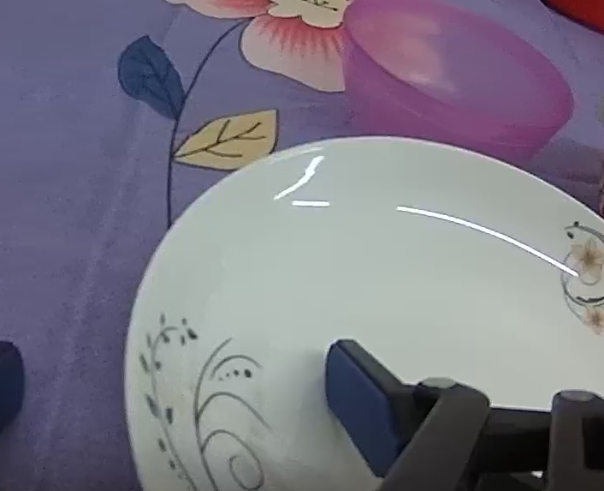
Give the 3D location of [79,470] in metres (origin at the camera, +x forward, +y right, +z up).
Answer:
(0.136, -0.050, -0.054)

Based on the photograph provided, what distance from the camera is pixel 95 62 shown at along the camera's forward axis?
24.9cm

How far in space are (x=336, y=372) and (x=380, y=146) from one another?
0.08 metres

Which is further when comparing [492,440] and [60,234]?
[60,234]

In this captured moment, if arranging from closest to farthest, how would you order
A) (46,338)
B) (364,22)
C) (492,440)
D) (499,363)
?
(492,440)
(46,338)
(499,363)
(364,22)

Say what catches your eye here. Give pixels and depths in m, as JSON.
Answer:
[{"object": "white floral plate", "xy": [421, 305], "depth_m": 0.188}, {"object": "translucent purple bowl", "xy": [455, 74], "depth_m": 0.280}]

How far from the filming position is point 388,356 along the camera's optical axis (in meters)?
0.18

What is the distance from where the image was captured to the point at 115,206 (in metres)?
0.20

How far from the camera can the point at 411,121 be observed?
0.22m

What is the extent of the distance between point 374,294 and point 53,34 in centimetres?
18.3

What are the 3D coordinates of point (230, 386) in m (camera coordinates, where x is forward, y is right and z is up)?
(0.149, -0.016, -0.034)

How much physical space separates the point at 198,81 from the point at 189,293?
133 millimetres

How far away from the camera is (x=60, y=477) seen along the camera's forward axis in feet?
0.44

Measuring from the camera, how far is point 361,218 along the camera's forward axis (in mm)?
191

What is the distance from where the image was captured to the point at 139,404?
4.87 inches

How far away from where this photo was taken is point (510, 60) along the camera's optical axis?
26.8cm

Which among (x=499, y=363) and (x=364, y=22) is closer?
(x=499, y=363)

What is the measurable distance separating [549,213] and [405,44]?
0.11 metres
